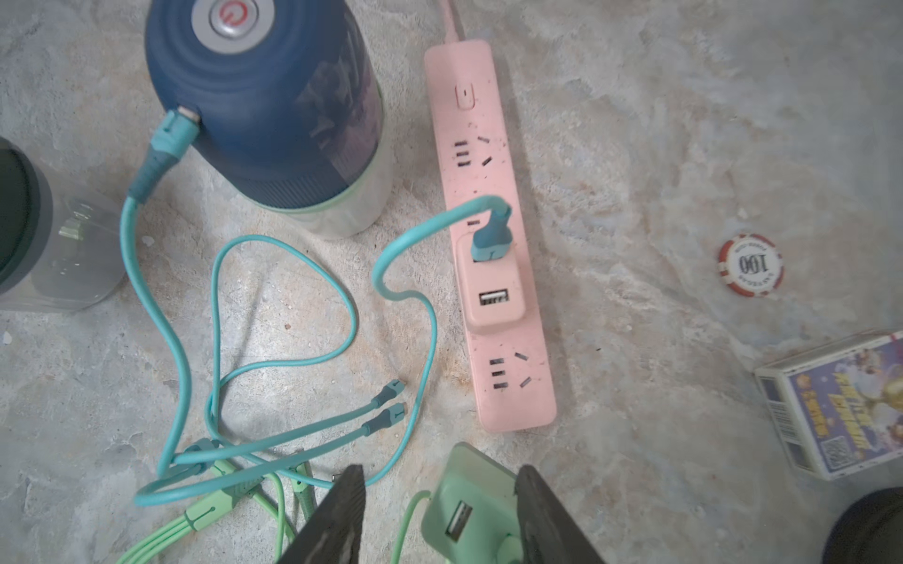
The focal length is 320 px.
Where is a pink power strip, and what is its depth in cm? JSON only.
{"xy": [503, 325], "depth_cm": 14.2}
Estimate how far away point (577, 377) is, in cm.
20.8
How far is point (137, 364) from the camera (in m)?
0.21
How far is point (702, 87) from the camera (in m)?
0.23
